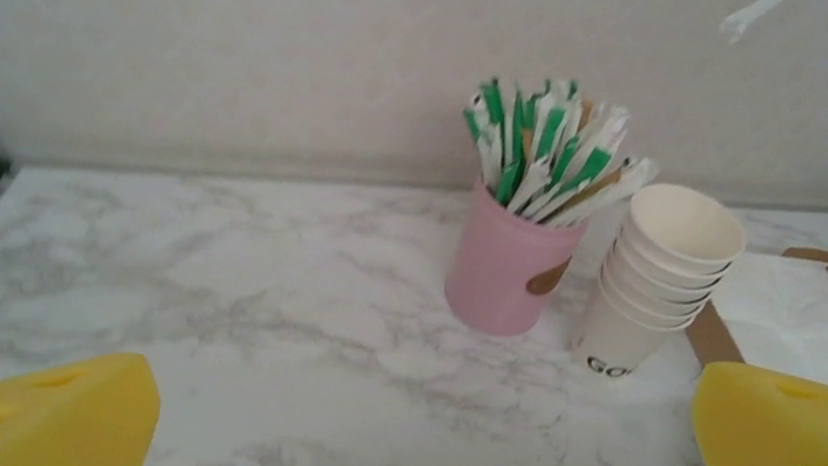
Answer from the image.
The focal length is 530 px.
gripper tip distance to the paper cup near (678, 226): 40.0 centimeters
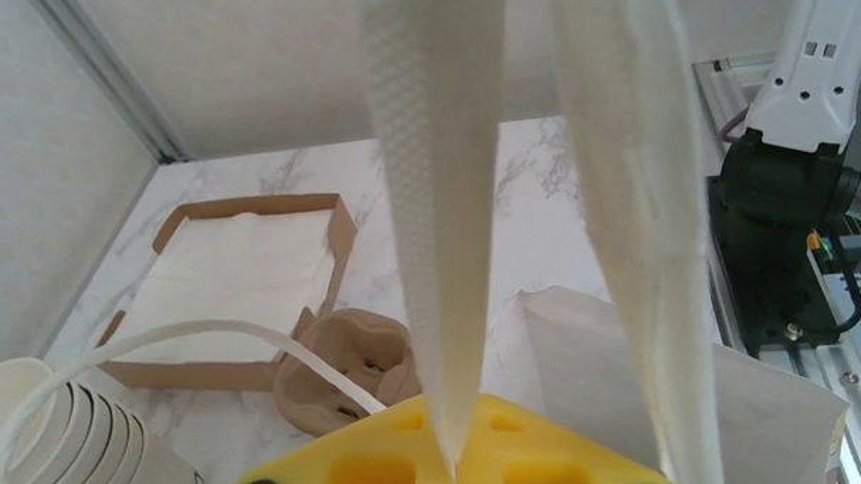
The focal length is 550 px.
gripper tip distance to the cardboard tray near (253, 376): 44.9 centimeters
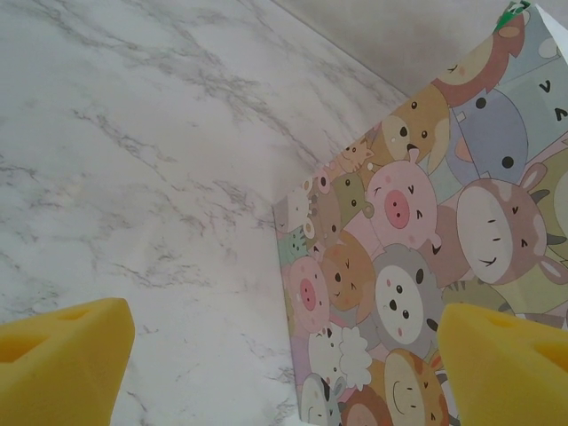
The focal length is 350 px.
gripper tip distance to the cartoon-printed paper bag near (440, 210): 14.9 centimeters
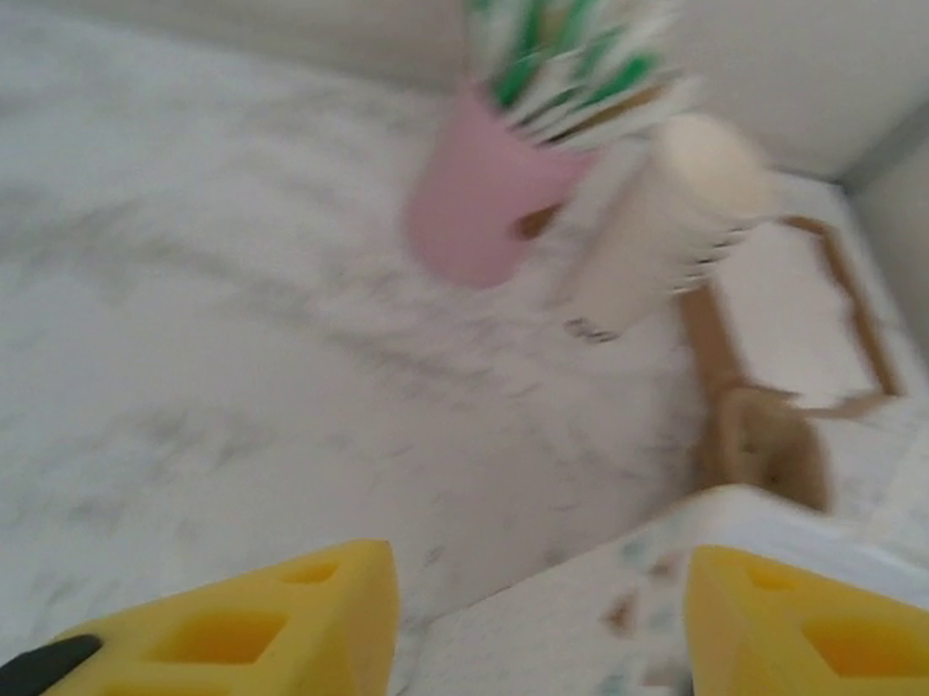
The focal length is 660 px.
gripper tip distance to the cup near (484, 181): 38.1 centimeters
